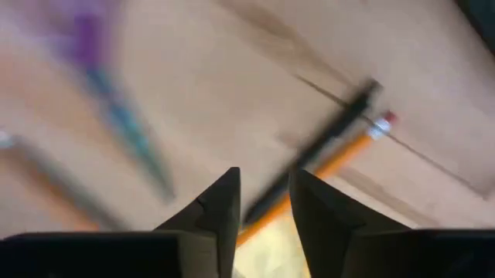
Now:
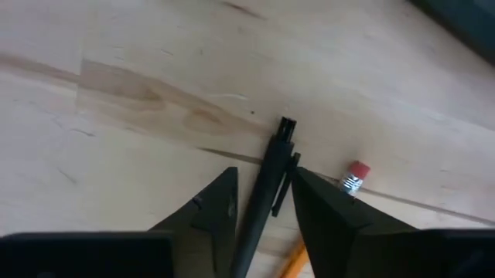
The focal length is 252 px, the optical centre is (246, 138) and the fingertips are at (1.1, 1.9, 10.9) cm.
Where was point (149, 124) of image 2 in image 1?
[264, 47]
